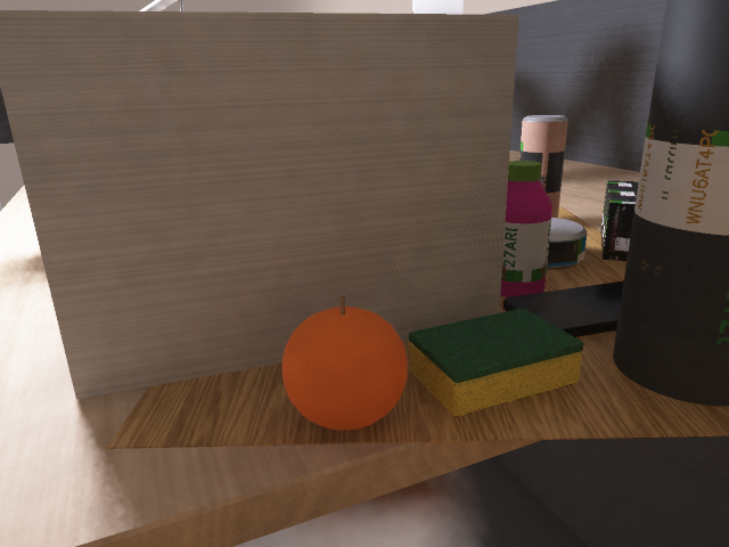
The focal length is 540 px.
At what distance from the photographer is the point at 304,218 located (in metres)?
0.345

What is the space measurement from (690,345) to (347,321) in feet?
0.646

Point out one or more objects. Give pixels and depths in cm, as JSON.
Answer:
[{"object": "bottle", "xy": [525, 231], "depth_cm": 44.9}, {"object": "sponge", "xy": [493, 360], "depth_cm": 31.1}]

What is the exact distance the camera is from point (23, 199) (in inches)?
36.83

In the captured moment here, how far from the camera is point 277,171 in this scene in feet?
1.084

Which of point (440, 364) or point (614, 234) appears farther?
point (614, 234)

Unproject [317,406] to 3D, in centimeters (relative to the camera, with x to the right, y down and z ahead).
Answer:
(-2.4, 6.7, 27.4)

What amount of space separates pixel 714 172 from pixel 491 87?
144 mm

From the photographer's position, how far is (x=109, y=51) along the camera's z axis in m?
0.283

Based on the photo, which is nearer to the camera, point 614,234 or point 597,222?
point 614,234

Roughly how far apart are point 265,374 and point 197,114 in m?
0.169

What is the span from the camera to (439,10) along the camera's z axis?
0.836 meters

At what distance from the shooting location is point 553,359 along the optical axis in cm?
32.4

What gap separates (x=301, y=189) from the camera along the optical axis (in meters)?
0.339

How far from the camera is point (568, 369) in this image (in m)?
0.331

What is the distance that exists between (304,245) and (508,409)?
0.162 metres

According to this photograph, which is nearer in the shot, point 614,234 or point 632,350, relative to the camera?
point 632,350

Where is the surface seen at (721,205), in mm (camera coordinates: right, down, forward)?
(185, -35, 279)
